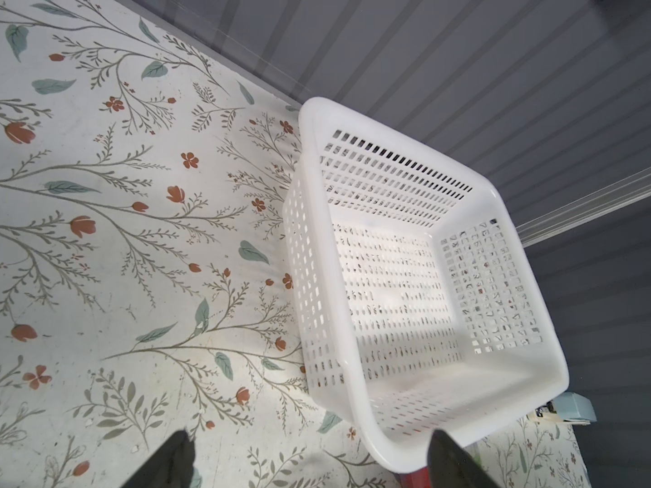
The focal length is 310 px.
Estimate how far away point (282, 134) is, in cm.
37.2
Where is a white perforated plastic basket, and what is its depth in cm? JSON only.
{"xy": [431, 345], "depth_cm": 39.4}
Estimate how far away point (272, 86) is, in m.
0.411
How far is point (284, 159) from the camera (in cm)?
36.1
